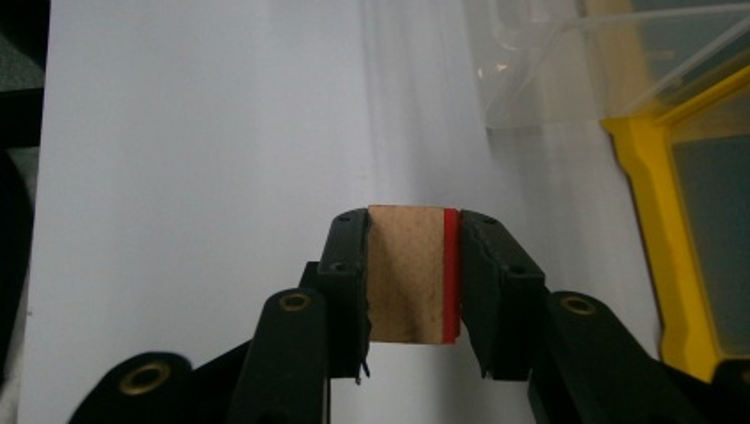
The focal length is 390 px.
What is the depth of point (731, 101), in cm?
15.7
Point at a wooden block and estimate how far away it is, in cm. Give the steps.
Pixel: (411, 271)
Edge pixels: (413, 207), (413, 343)
Apparent span = 343 − 207 = 136 px
Actual span ≈ 3.0 cm
Depth = focal length × actual span ÷ apparent span = 390 × 3.0 ÷ 136 = 8.6 cm
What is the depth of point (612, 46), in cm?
12.6
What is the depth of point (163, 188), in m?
0.20
